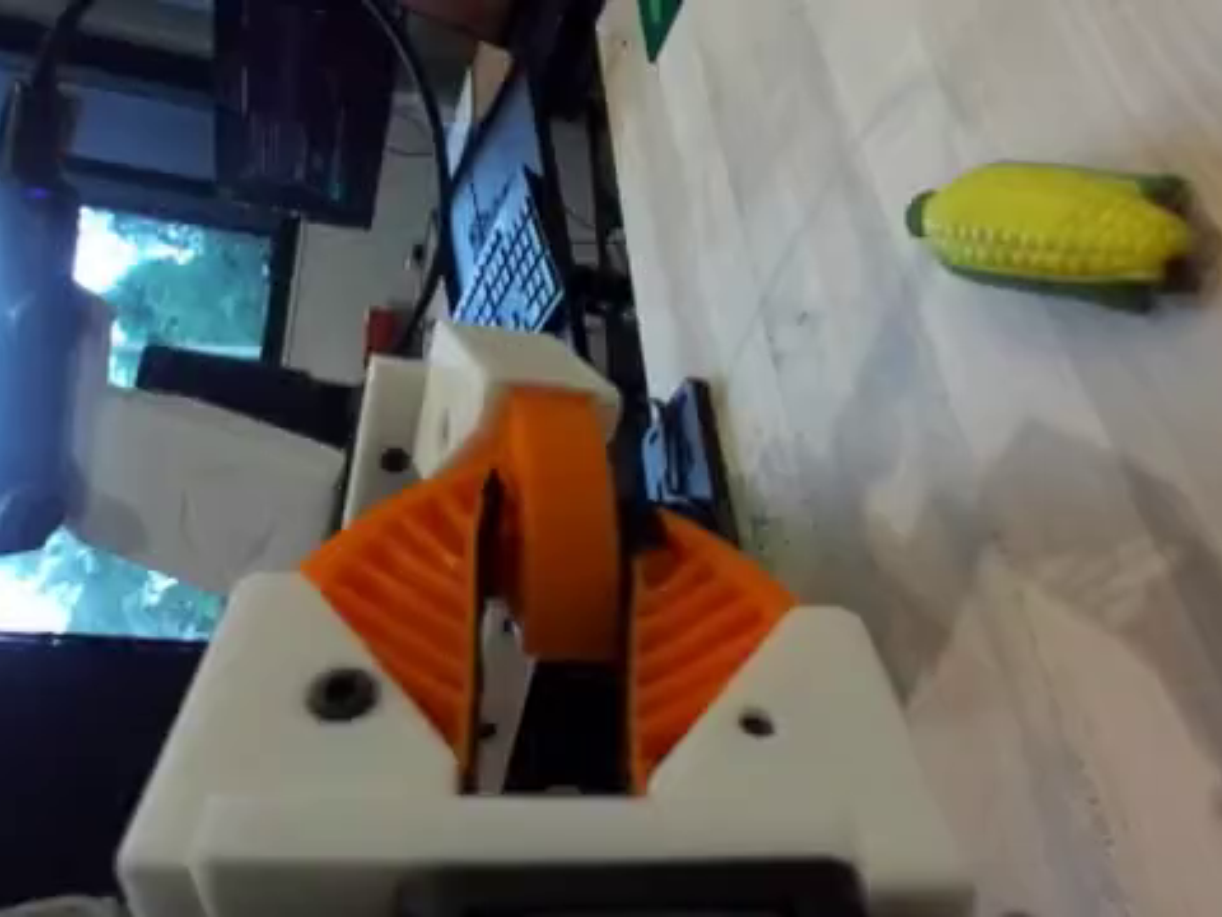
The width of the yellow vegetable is 1.3 inches.
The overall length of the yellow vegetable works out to 3.4 inches.
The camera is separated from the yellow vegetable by 9.6 inches.
